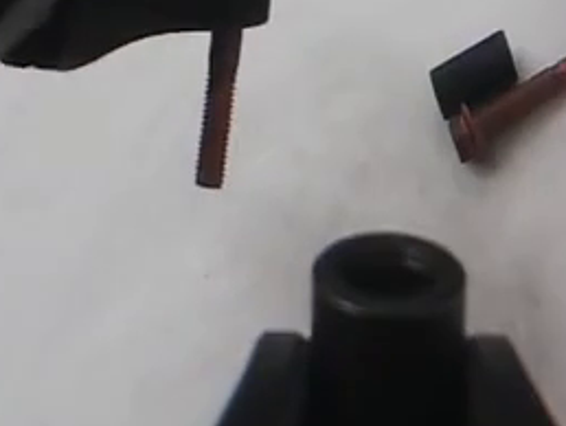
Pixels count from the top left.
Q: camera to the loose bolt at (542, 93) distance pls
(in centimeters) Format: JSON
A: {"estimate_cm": 36.0}
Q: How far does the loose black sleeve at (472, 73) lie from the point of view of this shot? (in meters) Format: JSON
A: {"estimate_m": 0.364}
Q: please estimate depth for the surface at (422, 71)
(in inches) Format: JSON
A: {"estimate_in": 15.5}
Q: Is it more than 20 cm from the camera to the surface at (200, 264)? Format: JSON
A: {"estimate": true}
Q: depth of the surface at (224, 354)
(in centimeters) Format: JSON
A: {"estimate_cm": 38.5}
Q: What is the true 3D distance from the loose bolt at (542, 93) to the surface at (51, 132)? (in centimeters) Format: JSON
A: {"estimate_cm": 21.8}
